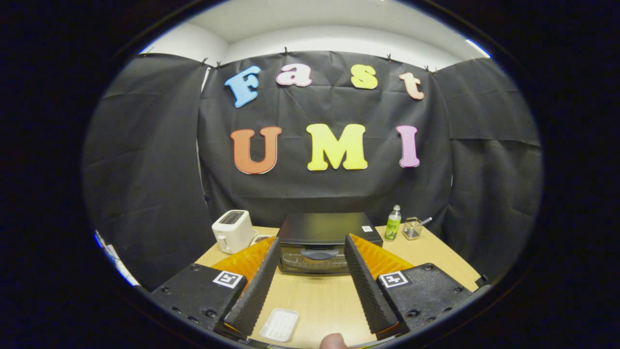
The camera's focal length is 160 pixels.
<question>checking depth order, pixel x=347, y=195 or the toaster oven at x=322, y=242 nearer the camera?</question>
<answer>The toaster oven at x=322, y=242</answer>
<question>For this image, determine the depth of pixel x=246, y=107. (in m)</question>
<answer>0.832 m</answer>
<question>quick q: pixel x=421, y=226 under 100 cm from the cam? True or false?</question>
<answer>True</answer>
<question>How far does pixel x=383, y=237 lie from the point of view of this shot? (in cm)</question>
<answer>66.3 cm</answer>
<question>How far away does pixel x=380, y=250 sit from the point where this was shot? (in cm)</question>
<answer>10.4 cm</answer>
